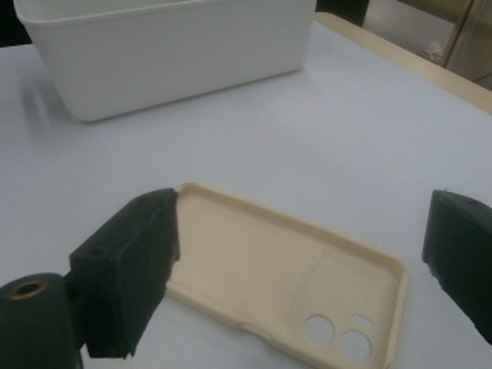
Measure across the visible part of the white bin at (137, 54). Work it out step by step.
Physical size: about 25.5 cm
Edges: (43, 60), (303, 60)
Size in pixels = 303 - 43 = 260 px
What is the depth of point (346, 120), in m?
0.34
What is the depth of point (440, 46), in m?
2.15
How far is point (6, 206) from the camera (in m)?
0.24
